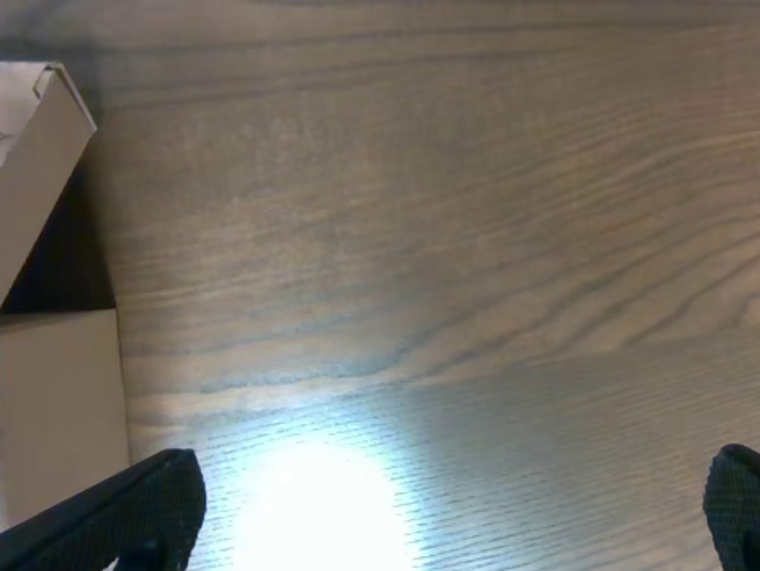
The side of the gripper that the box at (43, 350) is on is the left.
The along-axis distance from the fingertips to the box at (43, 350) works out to 14.5 centimetres.
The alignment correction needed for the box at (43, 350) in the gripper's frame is 19.8 centimetres left and 6.0 centimetres down.
